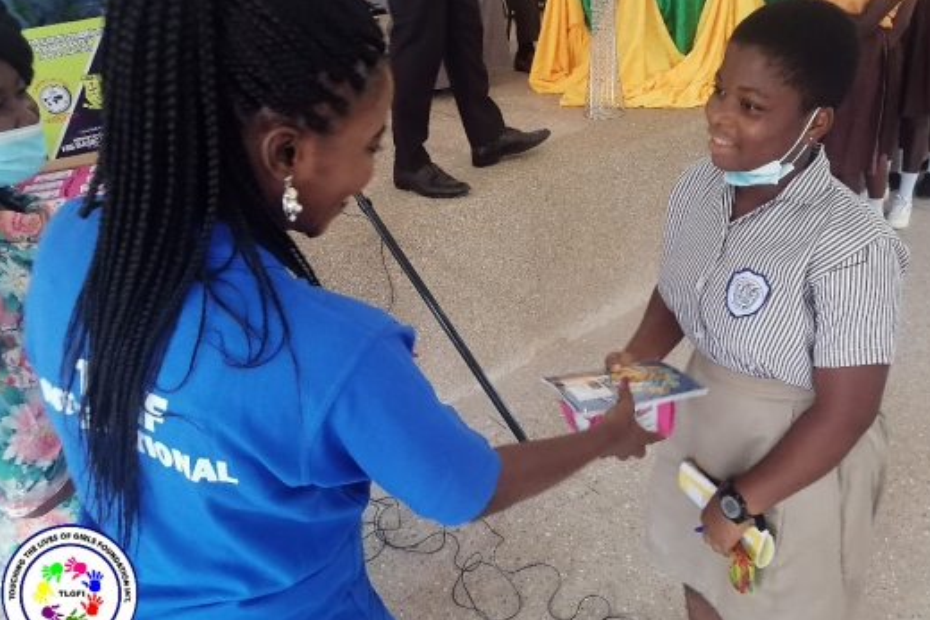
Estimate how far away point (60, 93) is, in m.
1.845
